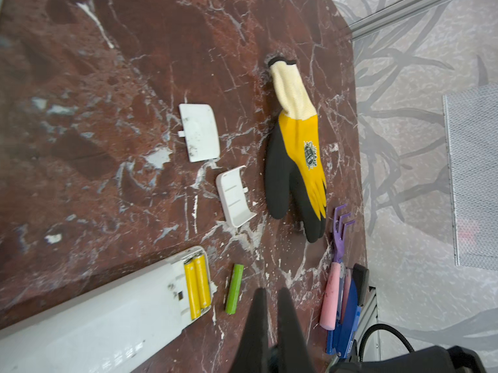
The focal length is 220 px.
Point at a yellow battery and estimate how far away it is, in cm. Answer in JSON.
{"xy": [199, 260], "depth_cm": 18.7}
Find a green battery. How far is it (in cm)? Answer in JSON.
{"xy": [235, 281], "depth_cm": 22.5}
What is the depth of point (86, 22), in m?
0.146
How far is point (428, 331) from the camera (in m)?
0.585
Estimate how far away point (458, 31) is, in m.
0.538
